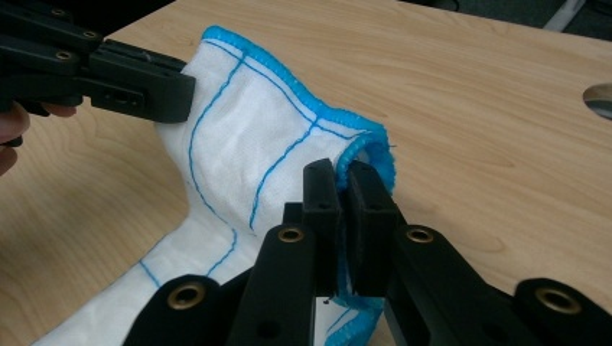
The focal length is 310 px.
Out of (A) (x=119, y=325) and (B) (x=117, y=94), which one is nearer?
(B) (x=117, y=94)

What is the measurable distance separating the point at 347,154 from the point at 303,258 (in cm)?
4.3

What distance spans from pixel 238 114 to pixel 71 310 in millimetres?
174

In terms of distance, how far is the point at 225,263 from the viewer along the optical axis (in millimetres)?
191

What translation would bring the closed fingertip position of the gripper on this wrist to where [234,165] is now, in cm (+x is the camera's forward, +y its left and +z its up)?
(0.2, 3.5, 0.9)

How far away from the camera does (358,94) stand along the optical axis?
28.4 cm

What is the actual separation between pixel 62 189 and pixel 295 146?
0.821 ft

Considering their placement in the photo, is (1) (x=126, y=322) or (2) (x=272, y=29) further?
(2) (x=272, y=29)

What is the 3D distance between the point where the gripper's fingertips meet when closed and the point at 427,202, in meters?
0.12

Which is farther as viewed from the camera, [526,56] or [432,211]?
[526,56]

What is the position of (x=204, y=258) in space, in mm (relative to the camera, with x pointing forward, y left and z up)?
(195, 63, -54)

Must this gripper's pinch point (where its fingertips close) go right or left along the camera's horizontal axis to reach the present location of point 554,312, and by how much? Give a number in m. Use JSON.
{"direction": "right", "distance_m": 0.032}

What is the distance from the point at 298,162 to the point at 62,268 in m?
0.21

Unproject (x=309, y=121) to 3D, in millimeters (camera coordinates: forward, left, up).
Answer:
(112, -1, 18)

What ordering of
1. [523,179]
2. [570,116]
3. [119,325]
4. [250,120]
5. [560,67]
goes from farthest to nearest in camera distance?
[560,67] > [570,116] > [523,179] > [119,325] > [250,120]

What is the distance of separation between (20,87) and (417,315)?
0.498 ft

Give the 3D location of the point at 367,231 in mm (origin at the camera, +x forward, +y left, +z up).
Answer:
(73, -14, -14)

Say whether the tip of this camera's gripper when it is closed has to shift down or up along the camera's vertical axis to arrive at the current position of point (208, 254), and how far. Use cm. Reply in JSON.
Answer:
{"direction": "down", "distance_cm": 4.5}

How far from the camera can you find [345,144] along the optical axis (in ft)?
0.33

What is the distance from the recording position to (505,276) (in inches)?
6.68

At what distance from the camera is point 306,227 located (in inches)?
2.81

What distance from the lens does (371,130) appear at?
10.1 centimetres

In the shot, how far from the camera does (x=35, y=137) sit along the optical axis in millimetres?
310

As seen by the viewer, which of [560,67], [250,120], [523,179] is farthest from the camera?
[560,67]

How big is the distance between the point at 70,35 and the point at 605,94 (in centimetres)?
36.5

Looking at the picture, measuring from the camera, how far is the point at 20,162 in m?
0.29

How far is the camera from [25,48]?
11.5 centimetres
